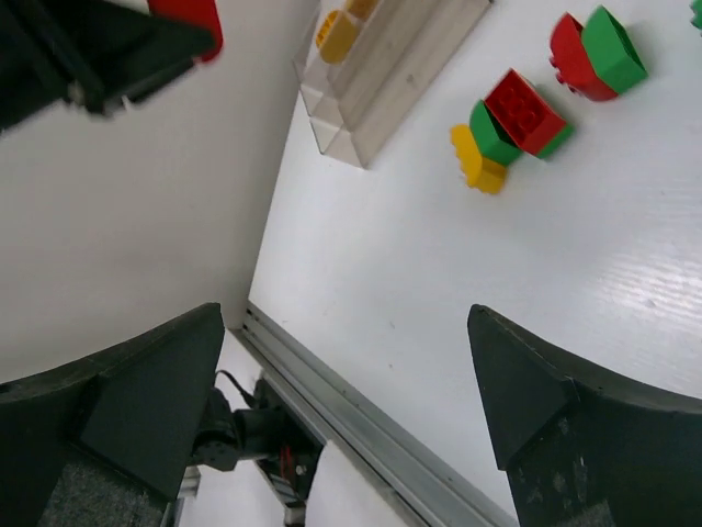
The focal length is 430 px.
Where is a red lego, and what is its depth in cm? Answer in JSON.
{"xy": [572, 59], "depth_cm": 29.0}
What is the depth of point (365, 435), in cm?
45.3
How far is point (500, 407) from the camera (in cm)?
11.5
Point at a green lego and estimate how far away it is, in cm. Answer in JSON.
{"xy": [610, 49], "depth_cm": 26.9}
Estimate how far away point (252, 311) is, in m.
0.776
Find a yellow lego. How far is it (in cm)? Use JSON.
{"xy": [486, 176], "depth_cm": 34.6}
